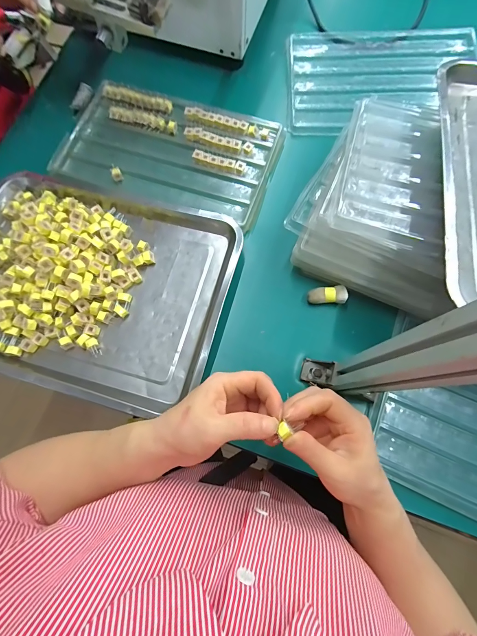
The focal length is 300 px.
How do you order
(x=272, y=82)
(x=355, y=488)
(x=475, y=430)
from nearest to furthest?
(x=355, y=488) → (x=475, y=430) → (x=272, y=82)

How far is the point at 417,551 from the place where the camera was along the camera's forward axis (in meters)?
0.253

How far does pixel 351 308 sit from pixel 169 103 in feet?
1.456

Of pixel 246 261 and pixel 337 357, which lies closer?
pixel 337 357

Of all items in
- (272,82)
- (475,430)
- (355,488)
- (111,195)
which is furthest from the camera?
(272,82)

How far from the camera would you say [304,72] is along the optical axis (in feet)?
1.687

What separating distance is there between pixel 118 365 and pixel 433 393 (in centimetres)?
40.3

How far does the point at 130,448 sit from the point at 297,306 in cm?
26.9

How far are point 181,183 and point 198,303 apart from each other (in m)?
0.207

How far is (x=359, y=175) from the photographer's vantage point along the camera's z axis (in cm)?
36.3

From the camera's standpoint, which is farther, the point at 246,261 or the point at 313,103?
the point at 313,103

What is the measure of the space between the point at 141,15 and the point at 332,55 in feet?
1.157

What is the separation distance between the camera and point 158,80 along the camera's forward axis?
550mm

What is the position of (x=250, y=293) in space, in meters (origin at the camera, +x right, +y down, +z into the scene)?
(0.017, -0.034, 0.424)

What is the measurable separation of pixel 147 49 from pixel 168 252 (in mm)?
403

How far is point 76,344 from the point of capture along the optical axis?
1.307 ft

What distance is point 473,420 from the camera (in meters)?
0.363

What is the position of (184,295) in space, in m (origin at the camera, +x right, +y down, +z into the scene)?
(-0.075, -0.031, 0.418)

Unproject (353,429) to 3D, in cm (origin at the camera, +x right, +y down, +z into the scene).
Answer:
(9.3, 9.0, 24.2)

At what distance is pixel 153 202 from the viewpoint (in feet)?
1.538

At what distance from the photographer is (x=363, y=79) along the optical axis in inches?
20.31

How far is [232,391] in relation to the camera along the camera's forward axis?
256 mm

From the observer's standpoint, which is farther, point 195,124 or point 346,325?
point 195,124
